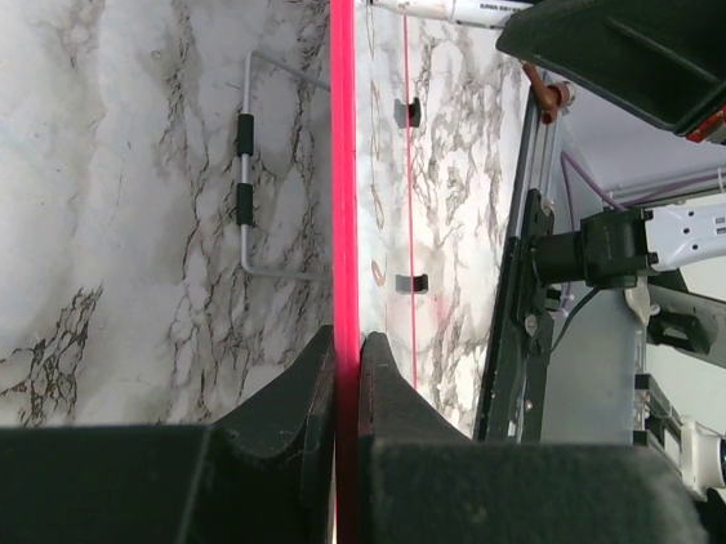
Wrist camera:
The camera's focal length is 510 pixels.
I want to know how far the point at (504, 215) is from the camera. Answer in cm. Use a full sentence.
Answer:
From the viewpoint of this photo, the point at (504, 215) is 61.6 cm away.
I want to know how far the point at (27, 258) is from the camera. Answer in cm. Use a full sentence.
Answer:
From the viewpoint of this photo, the point at (27, 258) is 23.4 cm away.
I want to know how far the point at (210, 105) is from the camera. Answer in cm. Use a full sentence.
Answer:
From the viewpoint of this photo, the point at (210, 105) is 31.8 cm away.
I want to know how far the point at (560, 5) is from the camera. Answer in cm. Use a full sentence.
Answer:
From the viewpoint of this photo, the point at (560, 5) is 17.3 cm away.
I want to know how far the point at (635, 408) is from the camera. Answer in cm. Use a full sentence.
Answer:
From the viewpoint of this photo, the point at (635, 408) is 93.8 cm away.
